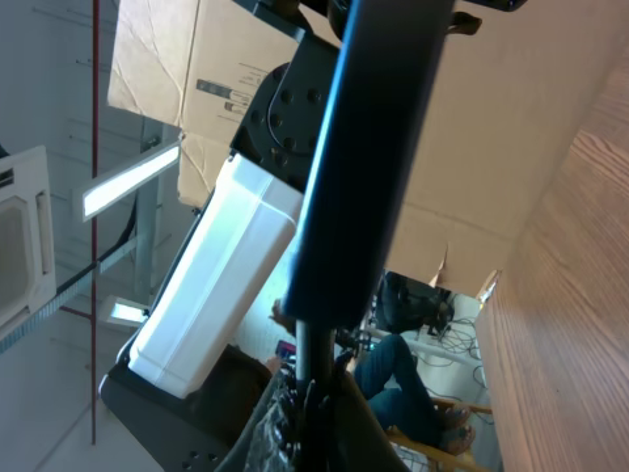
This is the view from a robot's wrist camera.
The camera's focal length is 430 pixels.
The depth of the spot at x=257, y=278 is eleven inches.
The depth of the spot at x=127, y=105 is thirty-six inches.
The depth of the spot at x=7, y=310 is one hundred eleven inches.
